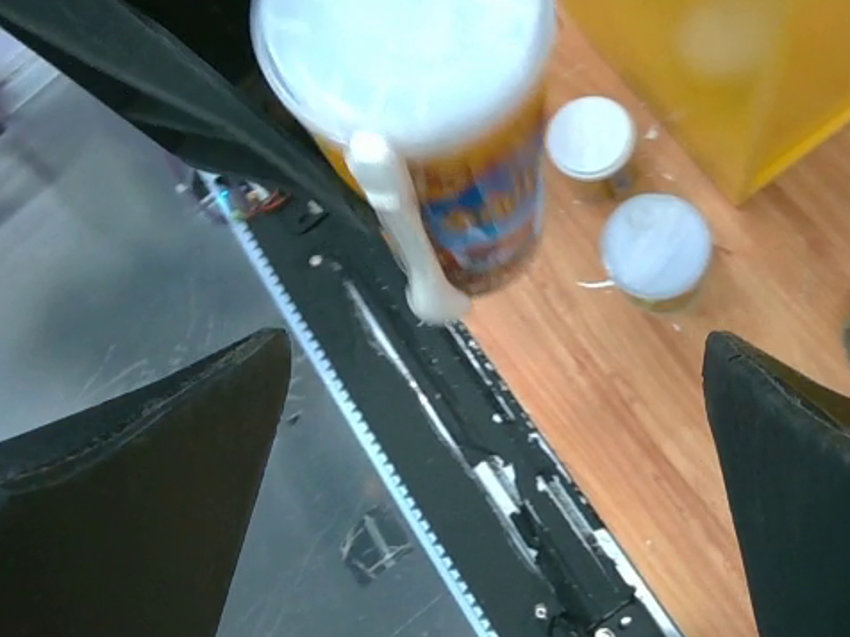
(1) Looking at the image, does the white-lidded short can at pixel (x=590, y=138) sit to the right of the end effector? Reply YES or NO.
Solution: YES
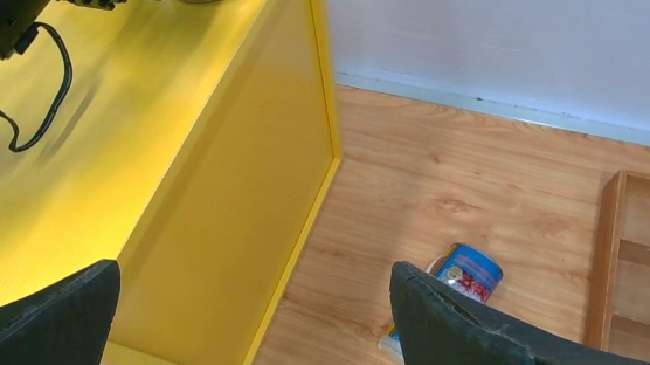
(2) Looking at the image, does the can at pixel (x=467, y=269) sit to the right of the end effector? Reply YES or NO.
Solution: YES
